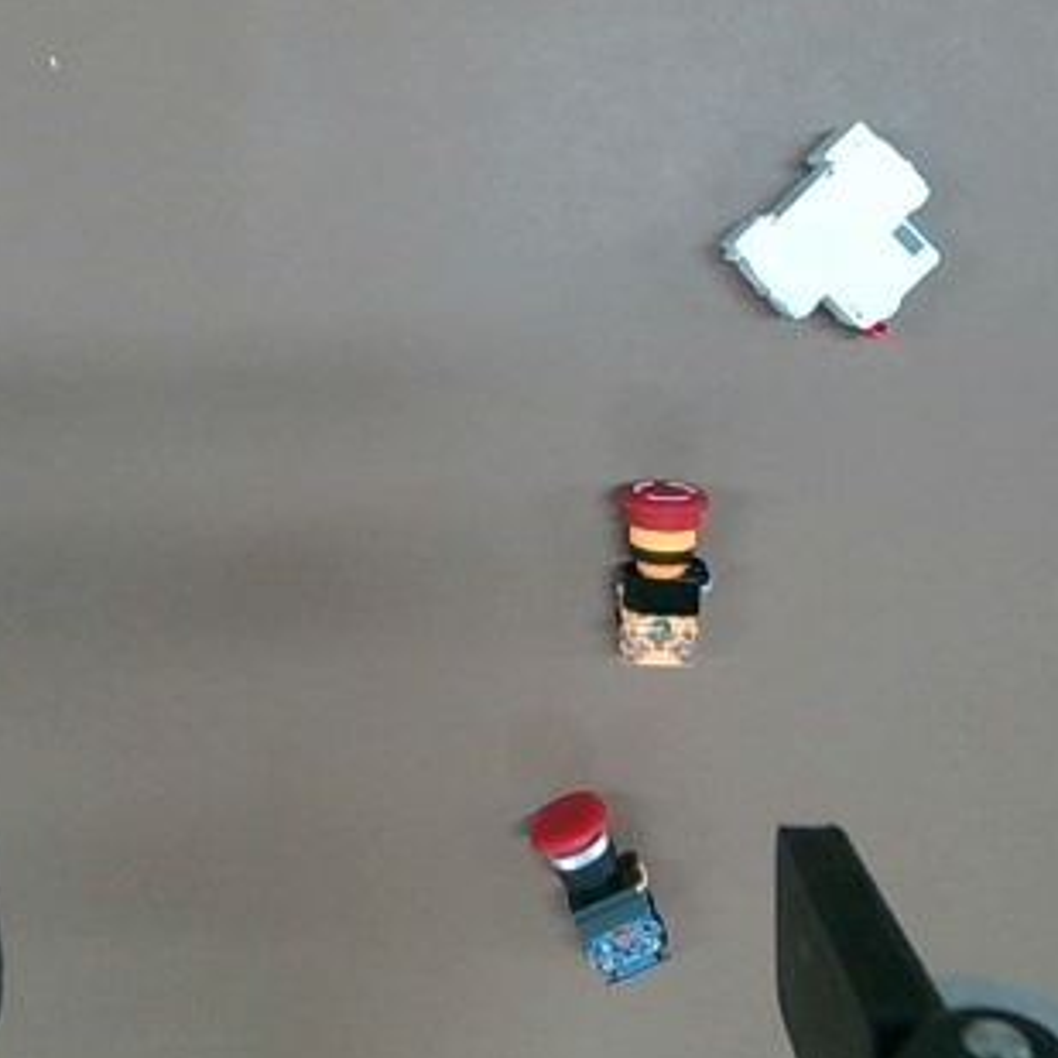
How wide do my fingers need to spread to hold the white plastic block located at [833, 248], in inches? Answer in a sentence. The width across the white plastic block located at [833, 248] works out to 3.1 in.
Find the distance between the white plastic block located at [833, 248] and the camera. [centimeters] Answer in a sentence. From the viewpoint of this photo, the white plastic block located at [833, 248] is 55.4 cm away.
